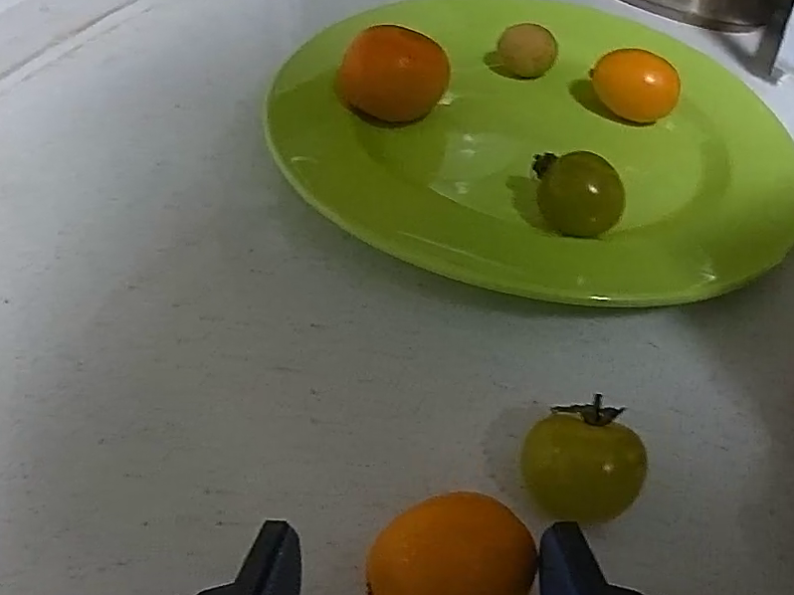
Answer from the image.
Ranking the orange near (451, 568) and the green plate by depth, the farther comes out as the green plate.
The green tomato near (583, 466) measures 3 cm across.
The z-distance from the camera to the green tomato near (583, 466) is 13 cm.
